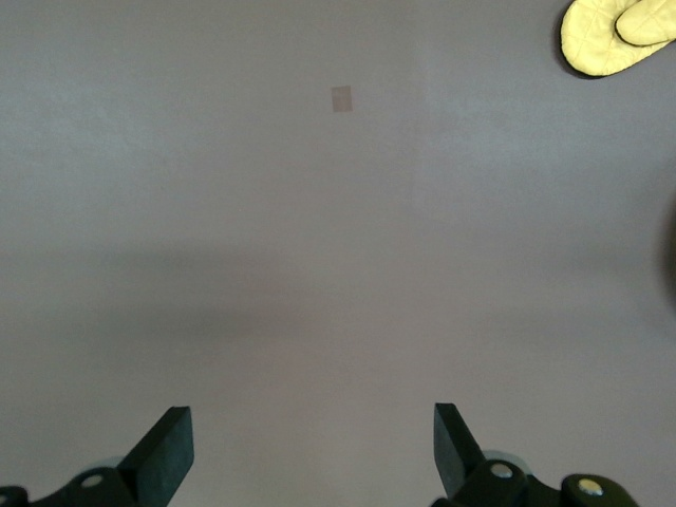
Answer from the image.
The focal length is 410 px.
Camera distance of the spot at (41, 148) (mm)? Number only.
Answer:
503
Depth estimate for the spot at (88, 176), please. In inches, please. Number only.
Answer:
20.1
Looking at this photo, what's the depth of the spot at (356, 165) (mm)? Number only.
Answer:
508
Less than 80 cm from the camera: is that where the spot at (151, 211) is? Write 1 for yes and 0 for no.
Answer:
1
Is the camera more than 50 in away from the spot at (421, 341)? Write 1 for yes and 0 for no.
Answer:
0
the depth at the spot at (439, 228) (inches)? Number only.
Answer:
20.6
